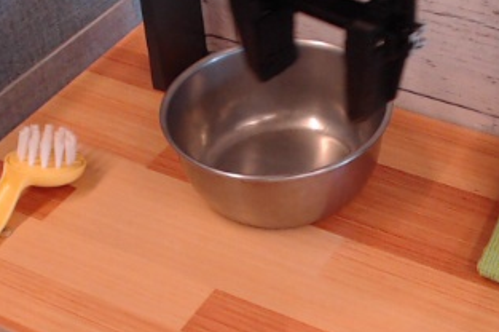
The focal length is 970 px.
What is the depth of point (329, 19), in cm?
39.7
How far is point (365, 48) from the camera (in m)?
0.380
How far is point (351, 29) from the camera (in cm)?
37.8
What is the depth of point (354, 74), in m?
0.393
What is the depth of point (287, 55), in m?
0.446
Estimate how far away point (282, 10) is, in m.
0.429
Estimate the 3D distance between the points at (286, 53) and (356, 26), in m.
0.075
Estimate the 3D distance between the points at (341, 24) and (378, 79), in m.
0.029
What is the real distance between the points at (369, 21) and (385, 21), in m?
0.006
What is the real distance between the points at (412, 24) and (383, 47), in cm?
1.5
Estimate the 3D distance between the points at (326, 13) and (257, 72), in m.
0.053
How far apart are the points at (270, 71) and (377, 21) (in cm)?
8.0
